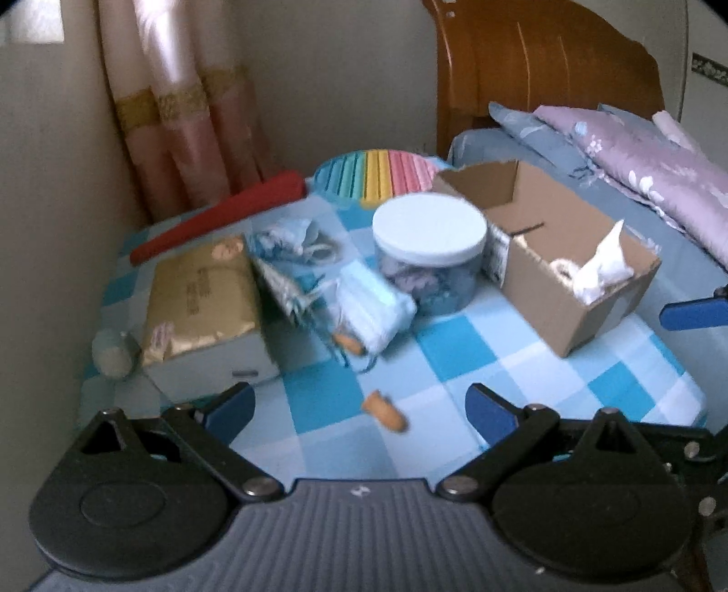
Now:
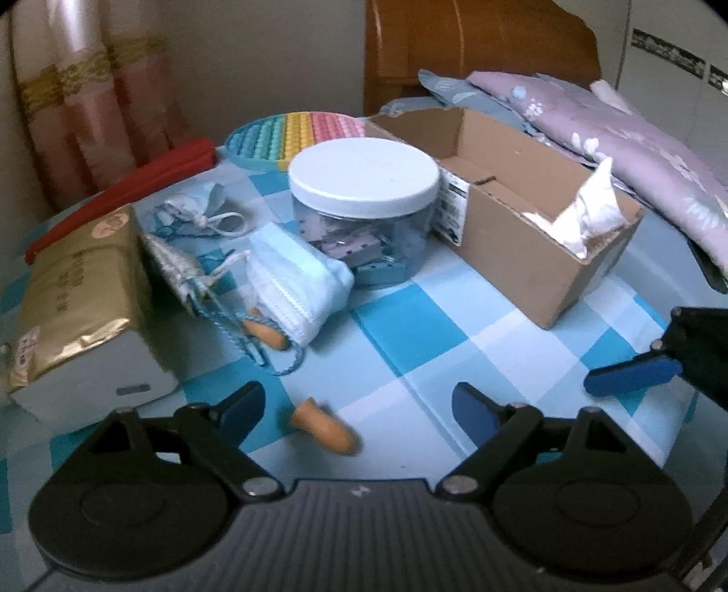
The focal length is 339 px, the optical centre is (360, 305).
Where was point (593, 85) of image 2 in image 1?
[655, 117]
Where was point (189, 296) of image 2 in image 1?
[293, 311]
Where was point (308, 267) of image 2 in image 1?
[384, 298]
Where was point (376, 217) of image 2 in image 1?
[435, 266]
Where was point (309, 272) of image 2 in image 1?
[384, 302]
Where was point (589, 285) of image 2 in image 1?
[605, 324]
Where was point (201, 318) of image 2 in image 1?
[299, 327]
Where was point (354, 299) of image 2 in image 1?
[416, 323]
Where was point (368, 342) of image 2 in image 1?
[423, 356]
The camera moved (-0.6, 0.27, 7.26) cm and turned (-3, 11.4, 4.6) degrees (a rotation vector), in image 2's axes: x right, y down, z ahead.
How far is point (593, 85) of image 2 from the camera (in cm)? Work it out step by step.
Same point in image 1: (655, 117)
Lens distortion: too large to triangulate
Depth ≈ 112.3 cm
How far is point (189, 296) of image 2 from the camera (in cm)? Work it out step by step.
Same point in image 1: (293, 311)
Lens distortion: too large to triangulate
Depth ≈ 18.4 cm
